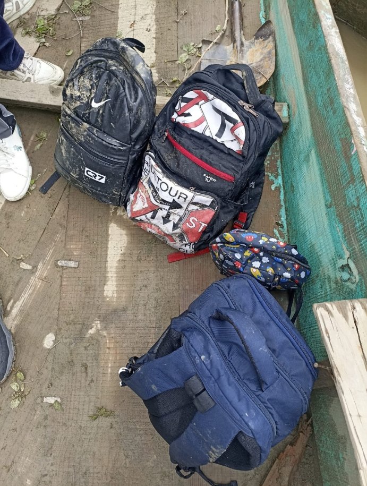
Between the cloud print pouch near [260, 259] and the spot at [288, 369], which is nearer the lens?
It looks like the spot at [288, 369] is nearer.
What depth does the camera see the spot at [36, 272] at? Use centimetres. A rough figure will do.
111 centimetres.
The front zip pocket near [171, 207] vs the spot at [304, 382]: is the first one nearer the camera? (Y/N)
N
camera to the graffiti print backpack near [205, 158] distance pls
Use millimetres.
I'd estimate 921 millimetres.
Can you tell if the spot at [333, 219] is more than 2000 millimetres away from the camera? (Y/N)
N
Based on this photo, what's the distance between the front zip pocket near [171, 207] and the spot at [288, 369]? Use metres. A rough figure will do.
It comes to 0.41 metres.
